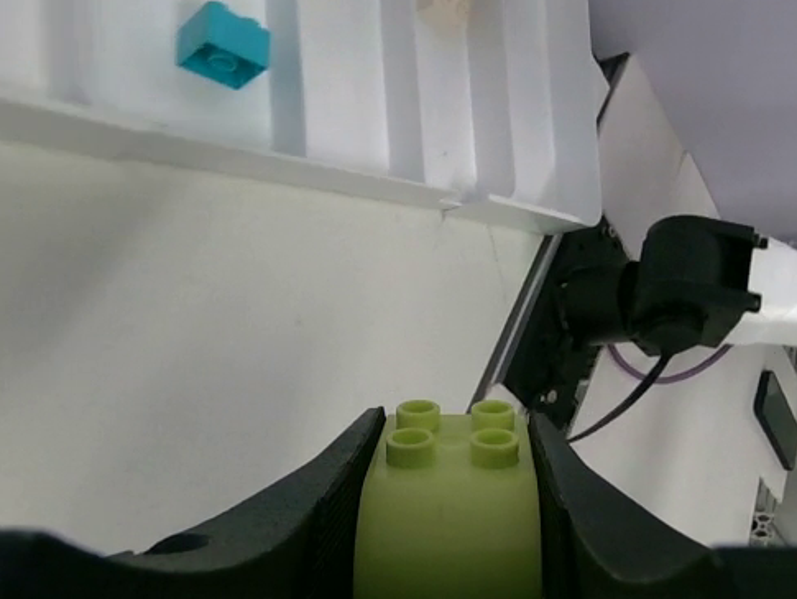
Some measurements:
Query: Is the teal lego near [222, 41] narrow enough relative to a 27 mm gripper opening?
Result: No
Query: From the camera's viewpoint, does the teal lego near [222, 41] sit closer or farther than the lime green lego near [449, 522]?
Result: Farther
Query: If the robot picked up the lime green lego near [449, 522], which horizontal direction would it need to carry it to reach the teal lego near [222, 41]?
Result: Left
